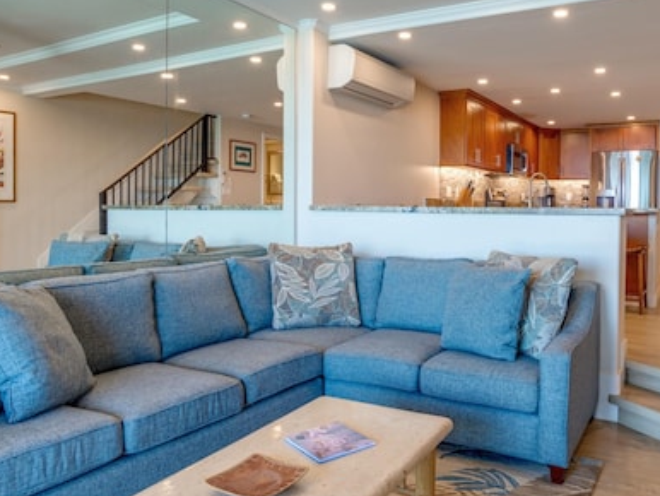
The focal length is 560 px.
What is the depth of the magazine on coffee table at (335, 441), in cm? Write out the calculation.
Opposite edges: (285, 440), (375, 443)
True size ≈ 29.3 cm
Apparent size = √((375 - 285)² + (443 - 440)²) = 90 px
Depth = focal length · true size / apparent size = 560 · 29.3 / 90 = 182.3 cm
